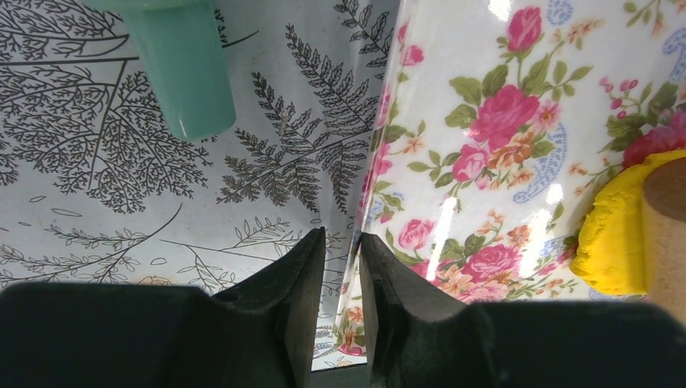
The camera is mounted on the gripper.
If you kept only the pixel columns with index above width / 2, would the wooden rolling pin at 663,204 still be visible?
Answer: yes
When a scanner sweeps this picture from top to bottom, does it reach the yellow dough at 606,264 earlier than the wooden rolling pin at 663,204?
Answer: no
